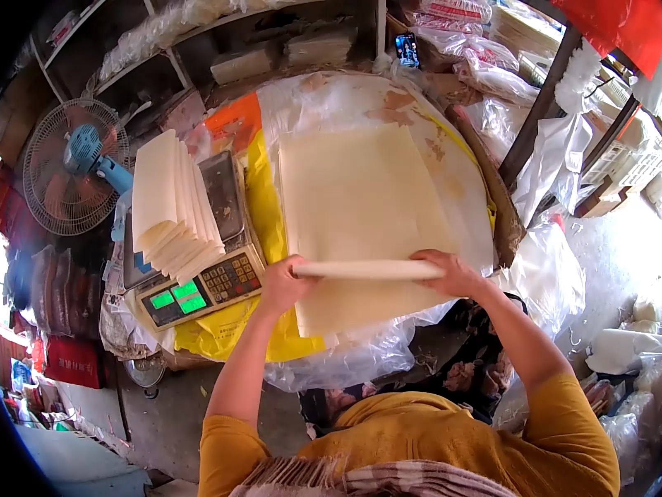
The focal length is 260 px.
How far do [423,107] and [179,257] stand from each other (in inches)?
29.22

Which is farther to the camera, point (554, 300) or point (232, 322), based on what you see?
point (554, 300)

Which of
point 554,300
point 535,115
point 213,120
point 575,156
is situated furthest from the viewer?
point 213,120

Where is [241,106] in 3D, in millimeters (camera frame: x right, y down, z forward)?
(-320, -481, 740)

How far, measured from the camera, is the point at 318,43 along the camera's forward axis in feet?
2.621

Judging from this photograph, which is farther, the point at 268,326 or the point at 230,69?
the point at 230,69

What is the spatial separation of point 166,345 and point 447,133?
918 millimetres

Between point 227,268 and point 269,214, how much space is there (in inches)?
5.83

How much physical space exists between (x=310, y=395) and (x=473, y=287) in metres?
0.397

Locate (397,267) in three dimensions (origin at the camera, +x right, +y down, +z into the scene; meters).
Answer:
(0.108, 0.031, 0.407)

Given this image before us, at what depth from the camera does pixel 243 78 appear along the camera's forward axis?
0.877 metres

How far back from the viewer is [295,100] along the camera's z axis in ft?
2.157

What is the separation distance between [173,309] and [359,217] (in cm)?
45.2

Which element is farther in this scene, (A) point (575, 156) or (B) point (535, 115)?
(B) point (535, 115)

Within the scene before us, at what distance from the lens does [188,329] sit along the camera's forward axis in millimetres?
499

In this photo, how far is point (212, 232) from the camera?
1.328 feet

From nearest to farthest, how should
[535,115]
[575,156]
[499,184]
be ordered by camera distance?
[575,156], [535,115], [499,184]

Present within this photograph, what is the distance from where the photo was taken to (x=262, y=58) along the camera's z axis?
786mm

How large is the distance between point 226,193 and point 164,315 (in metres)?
0.301

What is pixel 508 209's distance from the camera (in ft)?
1.385

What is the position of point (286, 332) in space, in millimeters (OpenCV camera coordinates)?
(-86, 156, 455)

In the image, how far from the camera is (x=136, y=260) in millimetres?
448

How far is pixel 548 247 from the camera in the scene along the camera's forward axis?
61.5 cm
